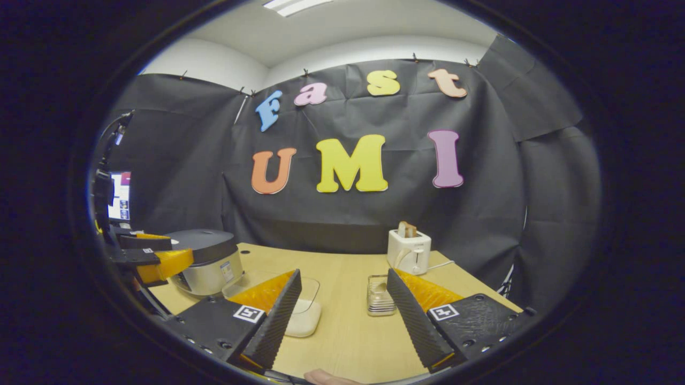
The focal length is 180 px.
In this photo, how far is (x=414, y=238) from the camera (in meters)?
0.574

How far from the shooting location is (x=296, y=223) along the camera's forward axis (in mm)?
929

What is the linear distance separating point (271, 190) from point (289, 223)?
0.811 ft

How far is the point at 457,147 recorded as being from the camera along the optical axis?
662 millimetres

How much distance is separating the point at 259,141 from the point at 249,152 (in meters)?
0.109

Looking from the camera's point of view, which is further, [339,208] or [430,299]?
[339,208]

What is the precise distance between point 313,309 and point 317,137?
898mm

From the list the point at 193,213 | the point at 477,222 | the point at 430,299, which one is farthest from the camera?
the point at 193,213

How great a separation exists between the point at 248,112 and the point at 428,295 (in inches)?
59.02

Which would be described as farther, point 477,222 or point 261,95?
point 261,95

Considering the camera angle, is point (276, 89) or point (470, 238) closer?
point (470, 238)

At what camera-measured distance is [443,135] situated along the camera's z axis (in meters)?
0.679

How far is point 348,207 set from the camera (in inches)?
33.44

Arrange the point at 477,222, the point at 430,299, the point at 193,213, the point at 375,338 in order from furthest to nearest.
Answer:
1. the point at 193,213
2. the point at 477,222
3. the point at 375,338
4. the point at 430,299

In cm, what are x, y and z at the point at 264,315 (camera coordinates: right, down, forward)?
(-3.8, 6.0, 6.6)

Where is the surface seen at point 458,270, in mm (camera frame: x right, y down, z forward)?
(467, 273, 539)

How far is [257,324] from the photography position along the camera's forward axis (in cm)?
5.7

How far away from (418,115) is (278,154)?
0.827m

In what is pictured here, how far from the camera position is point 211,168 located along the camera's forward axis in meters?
0.939

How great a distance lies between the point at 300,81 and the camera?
2.996 feet

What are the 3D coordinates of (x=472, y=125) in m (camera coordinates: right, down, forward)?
(0.671, -0.480, 0.611)

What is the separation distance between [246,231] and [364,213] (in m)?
0.784

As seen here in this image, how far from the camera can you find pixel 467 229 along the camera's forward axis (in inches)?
26.82
